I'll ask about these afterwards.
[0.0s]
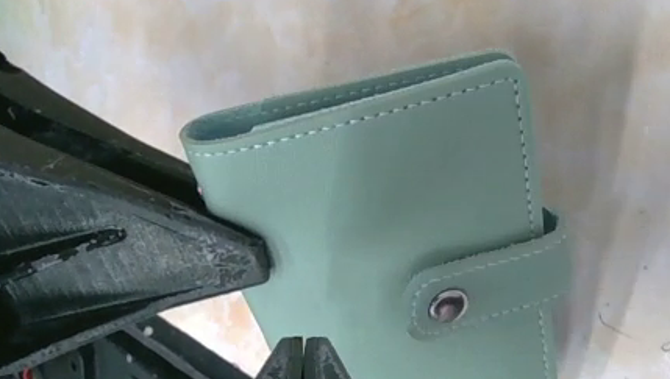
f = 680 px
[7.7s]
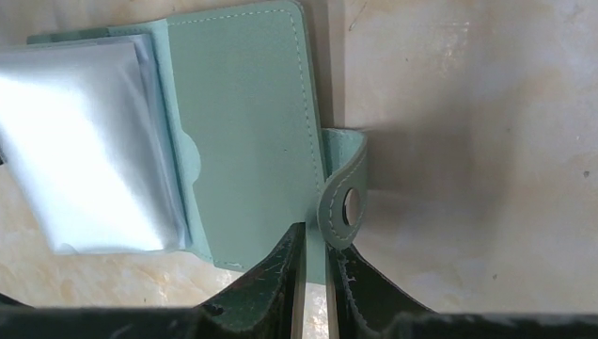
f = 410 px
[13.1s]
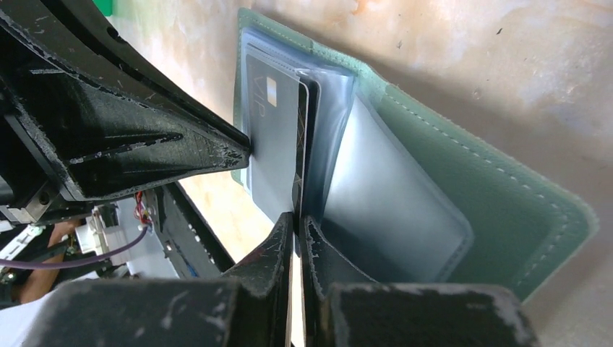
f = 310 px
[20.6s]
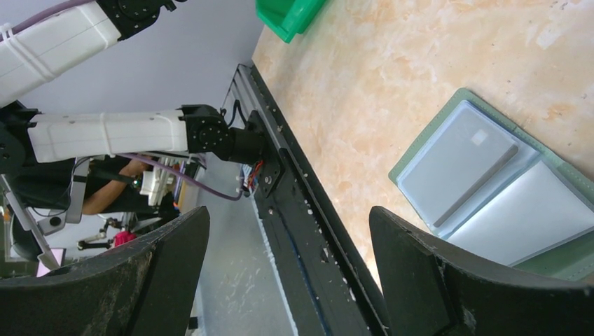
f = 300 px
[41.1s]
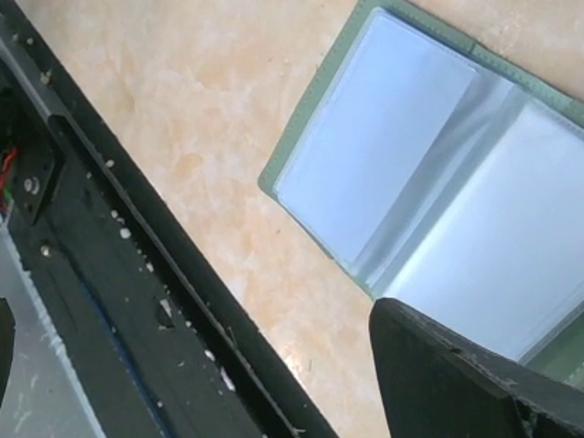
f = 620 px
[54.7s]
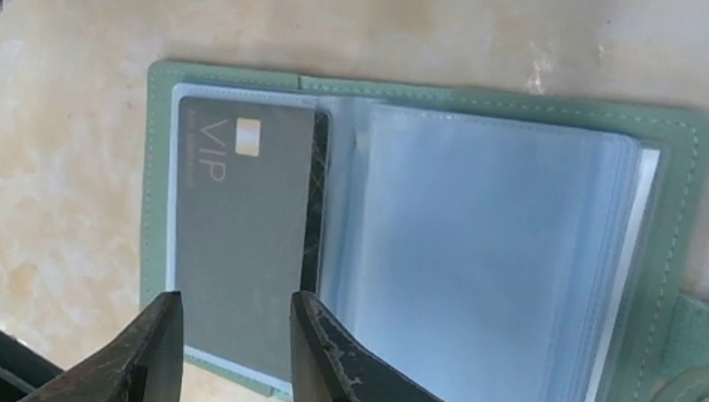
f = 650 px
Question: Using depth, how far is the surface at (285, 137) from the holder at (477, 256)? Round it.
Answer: ~6 cm

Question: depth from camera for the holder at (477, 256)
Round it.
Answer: ~17 cm

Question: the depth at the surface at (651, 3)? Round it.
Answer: ~16 cm

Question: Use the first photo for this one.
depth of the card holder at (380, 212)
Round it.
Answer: ~15 cm

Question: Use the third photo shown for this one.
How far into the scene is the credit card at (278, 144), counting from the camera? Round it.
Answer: ~14 cm

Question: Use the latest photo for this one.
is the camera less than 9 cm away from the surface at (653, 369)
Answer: no

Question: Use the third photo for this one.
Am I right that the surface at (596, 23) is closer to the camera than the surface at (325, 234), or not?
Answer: yes

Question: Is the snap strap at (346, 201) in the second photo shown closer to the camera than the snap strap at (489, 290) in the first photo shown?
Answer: yes

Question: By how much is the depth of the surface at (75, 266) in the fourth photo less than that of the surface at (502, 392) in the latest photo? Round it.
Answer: 10 cm

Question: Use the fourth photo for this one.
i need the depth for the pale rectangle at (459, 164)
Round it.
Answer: ~24 cm

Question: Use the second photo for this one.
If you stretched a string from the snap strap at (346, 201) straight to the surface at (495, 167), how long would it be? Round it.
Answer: ~5 cm

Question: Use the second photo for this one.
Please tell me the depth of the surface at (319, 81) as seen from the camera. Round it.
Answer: ~14 cm

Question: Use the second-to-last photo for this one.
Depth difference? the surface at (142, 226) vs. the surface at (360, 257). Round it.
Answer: ~13 cm

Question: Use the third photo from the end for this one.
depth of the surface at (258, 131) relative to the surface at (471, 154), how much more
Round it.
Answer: ~35 cm

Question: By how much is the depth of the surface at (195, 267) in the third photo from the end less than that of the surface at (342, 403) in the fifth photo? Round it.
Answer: 15 cm

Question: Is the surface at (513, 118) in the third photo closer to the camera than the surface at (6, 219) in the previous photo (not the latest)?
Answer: yes

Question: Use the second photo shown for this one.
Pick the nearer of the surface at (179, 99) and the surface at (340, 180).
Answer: the surface at (340, 180)

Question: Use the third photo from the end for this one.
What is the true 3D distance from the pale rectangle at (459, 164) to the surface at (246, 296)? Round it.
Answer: ~43 cm

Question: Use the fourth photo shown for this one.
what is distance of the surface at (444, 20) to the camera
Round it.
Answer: ~28 cm

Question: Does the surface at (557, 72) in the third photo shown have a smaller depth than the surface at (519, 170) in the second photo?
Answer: yes

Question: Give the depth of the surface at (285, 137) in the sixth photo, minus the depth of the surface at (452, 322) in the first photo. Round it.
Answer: 3 cm

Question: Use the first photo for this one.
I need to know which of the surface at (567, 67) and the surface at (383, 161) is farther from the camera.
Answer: the surface at (567, 67)

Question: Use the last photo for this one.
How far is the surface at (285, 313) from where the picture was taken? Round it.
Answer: ~20 cm

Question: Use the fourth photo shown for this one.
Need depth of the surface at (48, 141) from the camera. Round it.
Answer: ~38 cm

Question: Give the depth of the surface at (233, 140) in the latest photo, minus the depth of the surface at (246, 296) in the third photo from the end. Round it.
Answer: -34 cm

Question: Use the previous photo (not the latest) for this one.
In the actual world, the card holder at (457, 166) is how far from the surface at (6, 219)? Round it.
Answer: ~41 cm

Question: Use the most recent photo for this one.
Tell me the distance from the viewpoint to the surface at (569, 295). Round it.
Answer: ~16 cm

